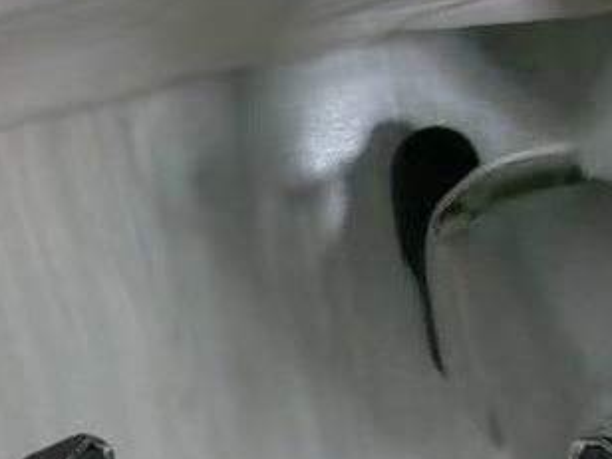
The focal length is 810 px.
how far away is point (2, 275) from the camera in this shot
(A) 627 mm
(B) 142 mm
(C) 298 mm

A

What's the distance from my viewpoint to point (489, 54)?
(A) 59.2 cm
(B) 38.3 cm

A

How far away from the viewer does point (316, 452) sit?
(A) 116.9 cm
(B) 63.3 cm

B

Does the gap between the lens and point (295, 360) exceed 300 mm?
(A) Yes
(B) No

A

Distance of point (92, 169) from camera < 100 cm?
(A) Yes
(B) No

A

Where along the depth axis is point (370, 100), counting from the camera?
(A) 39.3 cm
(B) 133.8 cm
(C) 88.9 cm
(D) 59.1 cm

D

